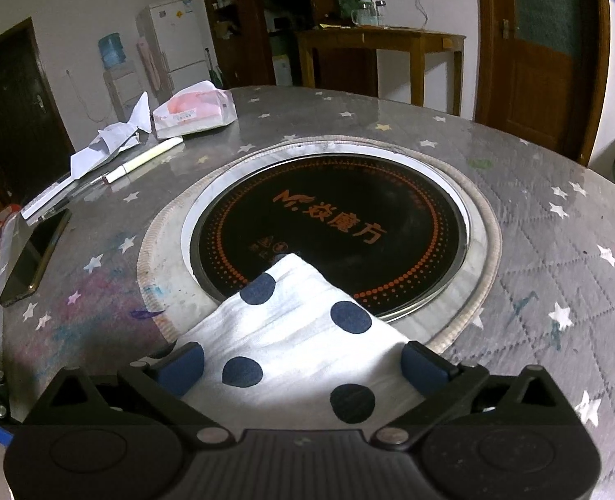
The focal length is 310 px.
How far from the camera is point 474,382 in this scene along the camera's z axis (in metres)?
0.074

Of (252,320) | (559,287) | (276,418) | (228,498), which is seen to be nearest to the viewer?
(228,498)

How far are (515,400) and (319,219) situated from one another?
0.214m

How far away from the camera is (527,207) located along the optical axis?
241 mm

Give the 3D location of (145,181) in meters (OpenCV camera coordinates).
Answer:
(-0.219, -0.096, 0.366)

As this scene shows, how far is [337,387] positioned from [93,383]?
9.2 cm

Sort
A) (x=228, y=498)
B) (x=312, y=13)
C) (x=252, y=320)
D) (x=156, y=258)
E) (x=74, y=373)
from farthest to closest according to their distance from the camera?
1. (x=312, y=13)
2. (x=156, y=258)
3. (x=252, y=320)
4. (x=74, y=373)
5. (x=228, y=498)

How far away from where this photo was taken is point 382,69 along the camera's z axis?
2.034m

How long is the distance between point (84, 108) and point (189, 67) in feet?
4.192

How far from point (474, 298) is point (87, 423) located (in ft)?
0.680

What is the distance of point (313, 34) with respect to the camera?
56.63 inches

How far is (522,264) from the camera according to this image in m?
0.191

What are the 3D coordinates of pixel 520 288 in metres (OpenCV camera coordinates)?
(0.150, 0.024, 0.176)

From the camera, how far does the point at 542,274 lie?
0.181m

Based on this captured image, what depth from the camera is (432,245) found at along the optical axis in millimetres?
222

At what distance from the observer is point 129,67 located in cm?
256.4

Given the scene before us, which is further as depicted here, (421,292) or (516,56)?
(516,56)

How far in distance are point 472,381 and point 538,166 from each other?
0.368 m

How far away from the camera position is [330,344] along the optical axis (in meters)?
0.127

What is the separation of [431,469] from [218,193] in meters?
0.313

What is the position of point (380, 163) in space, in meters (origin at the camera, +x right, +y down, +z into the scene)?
(0.080, -0.096, 0.322)

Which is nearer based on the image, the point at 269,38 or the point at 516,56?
the point at 516,56

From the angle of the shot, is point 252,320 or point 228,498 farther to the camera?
point 252,320
